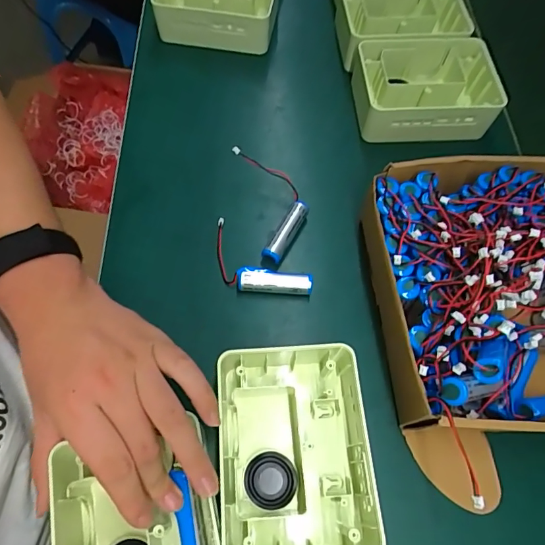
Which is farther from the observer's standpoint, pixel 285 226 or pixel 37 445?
pixel 285 226

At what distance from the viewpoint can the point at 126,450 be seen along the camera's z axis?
0.26 m

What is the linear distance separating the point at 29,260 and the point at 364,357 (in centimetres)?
27.8

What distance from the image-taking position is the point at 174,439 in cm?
27.1

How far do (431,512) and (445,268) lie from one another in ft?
0.60

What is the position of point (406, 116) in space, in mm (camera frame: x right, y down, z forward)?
(137, -160, 446)

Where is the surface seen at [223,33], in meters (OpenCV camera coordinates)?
(-0.059, -0.290, 0.522)

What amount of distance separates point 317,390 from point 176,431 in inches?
5.41

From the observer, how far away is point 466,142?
0.49 meters

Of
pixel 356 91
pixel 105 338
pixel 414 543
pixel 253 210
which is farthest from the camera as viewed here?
pixel 356 91

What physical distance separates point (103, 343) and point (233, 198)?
223 mm

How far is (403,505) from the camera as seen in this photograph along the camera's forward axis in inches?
12.95

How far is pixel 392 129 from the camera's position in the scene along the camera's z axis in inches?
18.19

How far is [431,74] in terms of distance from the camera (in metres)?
0.50

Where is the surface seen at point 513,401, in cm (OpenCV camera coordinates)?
(18.5, 9.9, 33.6)

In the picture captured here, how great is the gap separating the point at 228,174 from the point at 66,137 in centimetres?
70.7

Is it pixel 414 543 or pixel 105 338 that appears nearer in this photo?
pixel 105 338

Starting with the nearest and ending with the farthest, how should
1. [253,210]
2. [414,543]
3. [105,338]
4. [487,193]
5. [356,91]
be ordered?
[105,338], [414,543], [487,193], [253,210], [356,91]

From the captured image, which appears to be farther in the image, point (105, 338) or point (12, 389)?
point (12, 389)

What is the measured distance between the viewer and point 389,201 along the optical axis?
14.16 inches

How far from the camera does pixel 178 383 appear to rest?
0.922 feet

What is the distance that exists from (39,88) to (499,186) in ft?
3.43

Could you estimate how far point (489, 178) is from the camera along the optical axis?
0.37 metres
